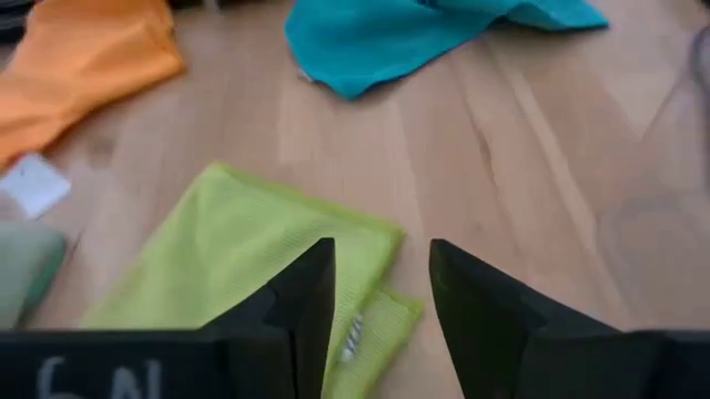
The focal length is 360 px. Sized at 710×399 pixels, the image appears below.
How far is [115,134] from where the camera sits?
1.025 feet

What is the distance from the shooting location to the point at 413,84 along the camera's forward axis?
282 millimetres

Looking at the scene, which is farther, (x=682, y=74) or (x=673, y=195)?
(x=682, y=74)

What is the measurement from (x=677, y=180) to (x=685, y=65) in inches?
3.93

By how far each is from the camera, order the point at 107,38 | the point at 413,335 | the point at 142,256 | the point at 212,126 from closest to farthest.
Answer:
the point at 413,335
the point at 142,256
the point at 212,126
the point at 107,38

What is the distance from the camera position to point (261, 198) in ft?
0.761

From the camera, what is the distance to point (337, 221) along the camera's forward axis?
0.220 meters

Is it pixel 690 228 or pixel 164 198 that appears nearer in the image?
pixel 690 228

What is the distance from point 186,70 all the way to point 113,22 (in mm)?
112

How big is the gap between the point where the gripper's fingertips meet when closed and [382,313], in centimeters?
9.1

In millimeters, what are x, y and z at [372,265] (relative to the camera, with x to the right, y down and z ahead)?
(11, 35, 199)

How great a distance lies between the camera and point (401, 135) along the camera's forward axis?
25.7 cm

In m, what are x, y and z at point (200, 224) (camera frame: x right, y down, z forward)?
(-0.097, 0.015, 0.229)

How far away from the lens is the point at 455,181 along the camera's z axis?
9.02 inches

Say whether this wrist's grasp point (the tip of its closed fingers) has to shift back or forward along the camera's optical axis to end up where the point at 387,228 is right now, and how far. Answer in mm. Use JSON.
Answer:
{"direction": "forward", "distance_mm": 102}

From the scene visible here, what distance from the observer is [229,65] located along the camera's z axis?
337 millimetres

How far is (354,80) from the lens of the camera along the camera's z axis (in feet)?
0.918

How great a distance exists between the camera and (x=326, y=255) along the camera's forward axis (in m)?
0.096

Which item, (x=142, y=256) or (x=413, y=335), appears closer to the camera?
(x=413, y=335)

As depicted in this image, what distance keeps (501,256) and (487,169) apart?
0.060 m

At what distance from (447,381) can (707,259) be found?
0.144 meters

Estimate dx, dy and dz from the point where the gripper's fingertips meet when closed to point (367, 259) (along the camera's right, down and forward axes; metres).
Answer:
(-0.002, 0.014, 0.093)

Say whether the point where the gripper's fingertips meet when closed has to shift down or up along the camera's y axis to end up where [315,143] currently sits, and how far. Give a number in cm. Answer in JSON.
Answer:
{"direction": "up", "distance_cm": 6.2}

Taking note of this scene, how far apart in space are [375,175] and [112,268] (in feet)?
0.615

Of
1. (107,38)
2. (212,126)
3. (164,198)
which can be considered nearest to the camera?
(164,198)

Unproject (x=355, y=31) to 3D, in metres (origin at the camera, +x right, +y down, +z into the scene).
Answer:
(0.002, -0.144, 0.303)

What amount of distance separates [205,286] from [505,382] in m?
0.190
